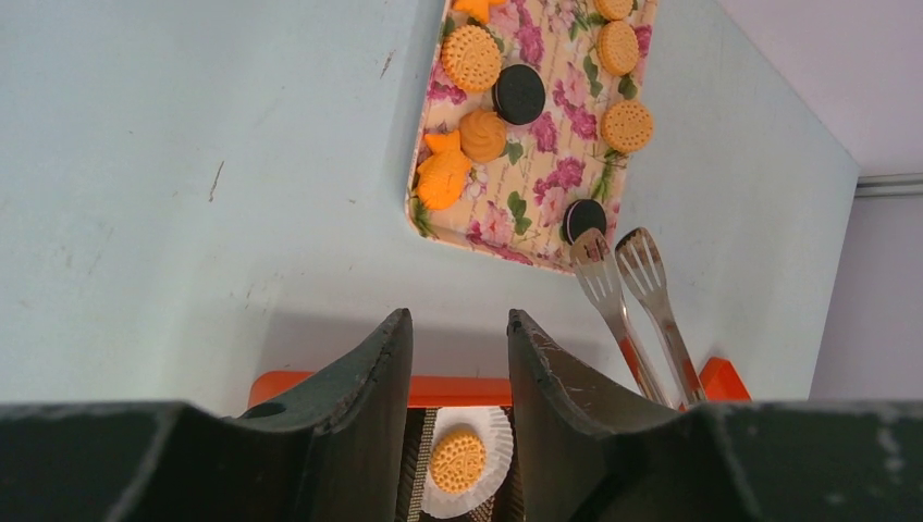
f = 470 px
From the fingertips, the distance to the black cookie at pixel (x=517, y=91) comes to 270 mm.
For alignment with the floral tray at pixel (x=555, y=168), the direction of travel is right.
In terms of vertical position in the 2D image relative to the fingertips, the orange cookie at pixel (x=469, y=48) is further up.
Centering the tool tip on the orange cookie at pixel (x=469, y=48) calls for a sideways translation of 7 mm right.
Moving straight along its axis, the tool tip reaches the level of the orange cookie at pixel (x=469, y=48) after 260 mm.
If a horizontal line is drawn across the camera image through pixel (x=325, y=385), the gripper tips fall above it.
